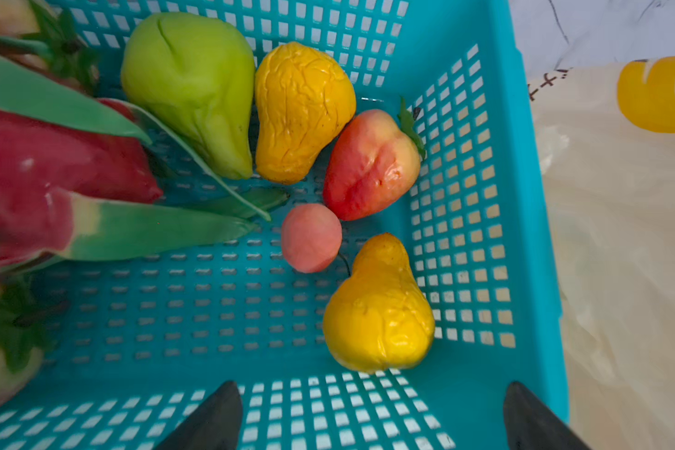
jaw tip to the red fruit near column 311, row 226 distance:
11.6 centimeters
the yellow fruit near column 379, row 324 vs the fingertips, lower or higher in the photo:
higher
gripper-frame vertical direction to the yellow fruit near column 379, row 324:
down
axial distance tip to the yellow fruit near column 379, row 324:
6.0 centimeters
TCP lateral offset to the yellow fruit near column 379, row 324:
right: 0.4 centimeters
